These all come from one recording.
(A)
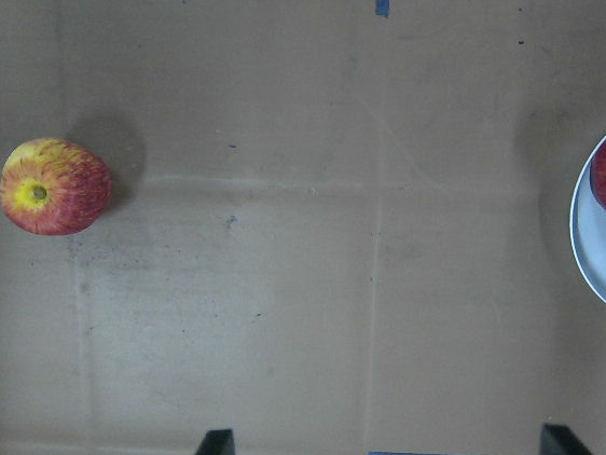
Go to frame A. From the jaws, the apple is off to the left as seen in the photo.
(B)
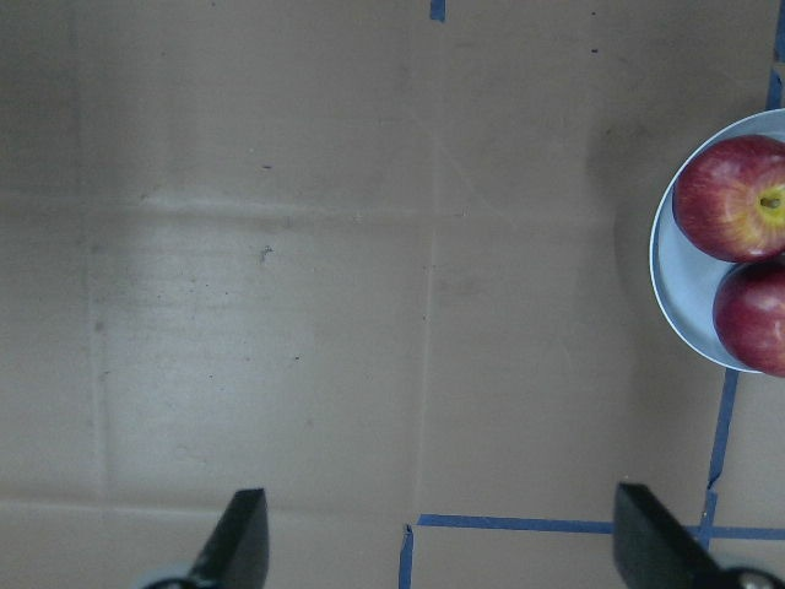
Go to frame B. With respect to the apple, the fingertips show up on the left side of the frame.
